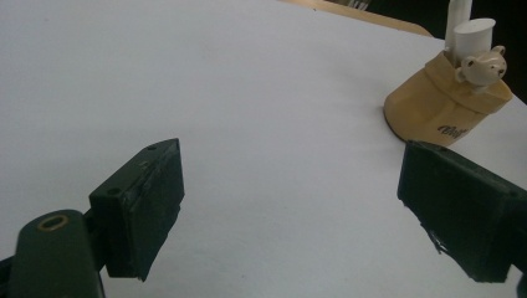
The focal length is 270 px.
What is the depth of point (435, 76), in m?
0.245
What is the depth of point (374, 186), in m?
0.222
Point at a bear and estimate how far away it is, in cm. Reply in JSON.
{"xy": [482, 68], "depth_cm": 21.0}
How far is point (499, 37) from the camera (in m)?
1.017
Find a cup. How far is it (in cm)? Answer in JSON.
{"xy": [443, 102], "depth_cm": 24.2}
